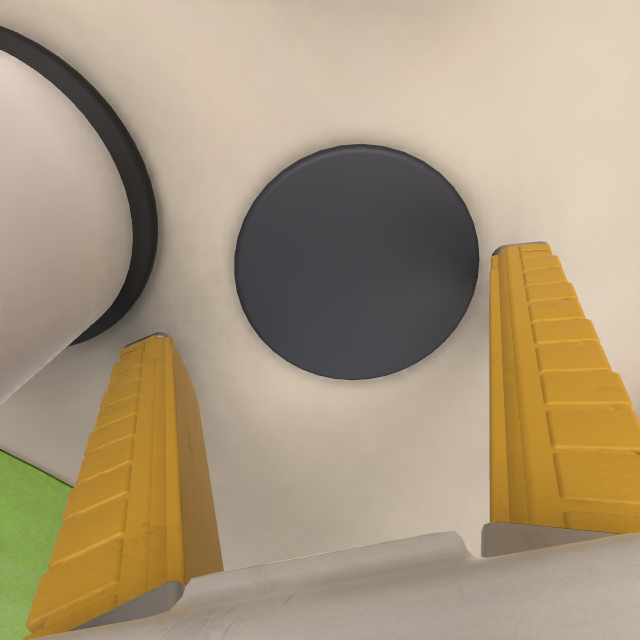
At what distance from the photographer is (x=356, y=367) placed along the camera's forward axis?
19.2cm

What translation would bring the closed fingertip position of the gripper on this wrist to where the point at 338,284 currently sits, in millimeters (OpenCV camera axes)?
(3, -15, 7)

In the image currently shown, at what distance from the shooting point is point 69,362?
0.648 feet

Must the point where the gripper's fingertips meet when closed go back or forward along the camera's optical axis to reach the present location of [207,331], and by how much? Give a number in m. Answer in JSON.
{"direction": "forward", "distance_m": 0.023}

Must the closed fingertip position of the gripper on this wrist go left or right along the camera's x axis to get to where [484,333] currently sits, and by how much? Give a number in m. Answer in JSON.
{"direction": "right", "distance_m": 0.068}

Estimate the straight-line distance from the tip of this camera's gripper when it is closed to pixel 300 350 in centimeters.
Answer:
2.7

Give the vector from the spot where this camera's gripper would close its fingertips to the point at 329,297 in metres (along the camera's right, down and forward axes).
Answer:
(-0.001, -0.010, 0.009)

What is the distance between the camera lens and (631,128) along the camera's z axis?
0.514 feet

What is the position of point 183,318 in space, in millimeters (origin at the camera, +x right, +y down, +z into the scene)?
(-60, -1, 188)

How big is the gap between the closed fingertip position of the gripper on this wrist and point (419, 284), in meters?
0.04

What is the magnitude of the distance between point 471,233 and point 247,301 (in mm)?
93

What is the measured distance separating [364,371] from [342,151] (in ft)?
0.30

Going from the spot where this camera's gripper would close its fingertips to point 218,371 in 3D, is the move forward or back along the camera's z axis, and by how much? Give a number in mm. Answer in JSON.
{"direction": "forward", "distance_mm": 31}

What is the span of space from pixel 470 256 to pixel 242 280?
0.09 metres

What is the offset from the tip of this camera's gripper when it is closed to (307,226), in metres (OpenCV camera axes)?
(-0.010, -0.037, -0.003)

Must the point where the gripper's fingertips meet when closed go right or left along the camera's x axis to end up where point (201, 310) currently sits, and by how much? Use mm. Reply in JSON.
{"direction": "left", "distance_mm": 56}

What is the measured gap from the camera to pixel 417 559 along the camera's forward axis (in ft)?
0.17

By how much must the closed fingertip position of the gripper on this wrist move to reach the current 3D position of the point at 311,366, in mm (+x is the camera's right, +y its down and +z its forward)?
(-9, 20, 23)

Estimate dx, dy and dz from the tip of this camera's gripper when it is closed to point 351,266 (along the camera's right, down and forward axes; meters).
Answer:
(0.008, -0.022, 0.004)

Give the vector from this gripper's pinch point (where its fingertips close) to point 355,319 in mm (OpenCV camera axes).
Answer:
(10, -1, 13)
